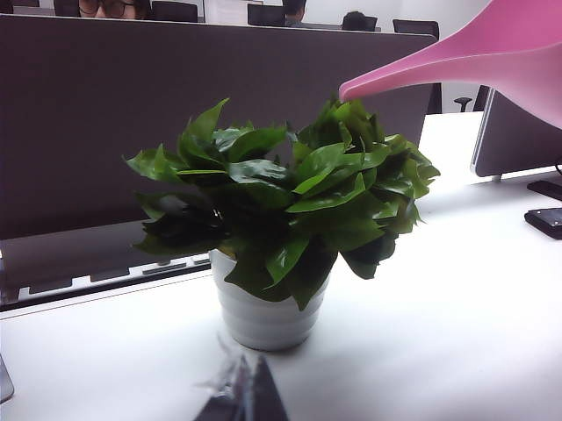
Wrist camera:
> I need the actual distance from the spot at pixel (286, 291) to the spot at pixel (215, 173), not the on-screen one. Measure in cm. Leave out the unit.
12.0
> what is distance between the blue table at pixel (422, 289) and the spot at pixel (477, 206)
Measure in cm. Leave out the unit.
no blue table in this image
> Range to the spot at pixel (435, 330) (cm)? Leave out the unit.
52.2
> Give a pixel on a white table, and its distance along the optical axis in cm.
(456, 317), 54.8 cm
